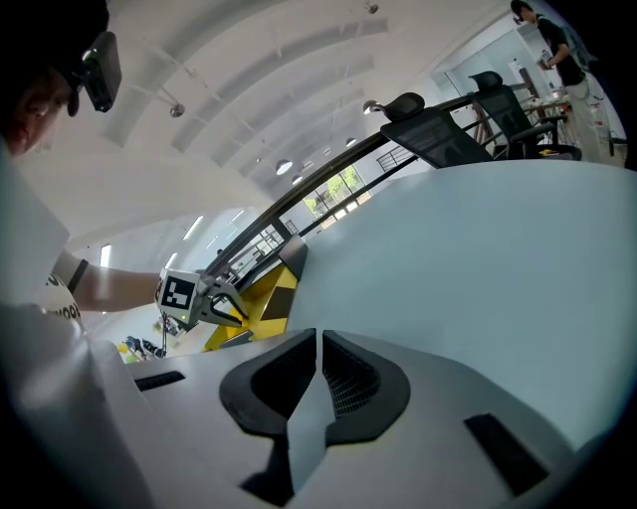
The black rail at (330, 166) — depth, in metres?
0.727 m
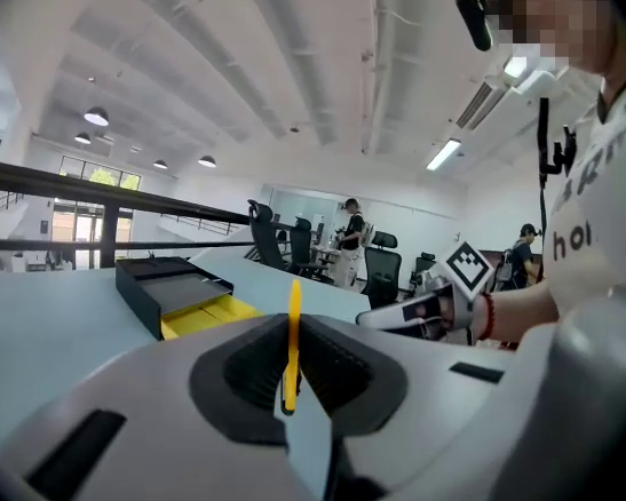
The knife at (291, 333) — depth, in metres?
0.108 m
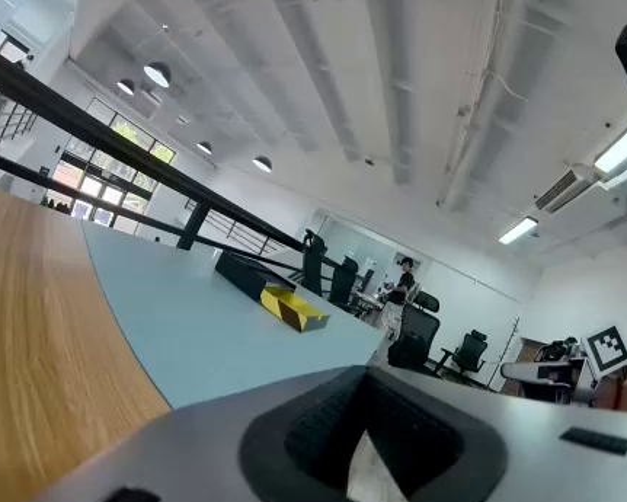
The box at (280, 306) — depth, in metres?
0.687 m
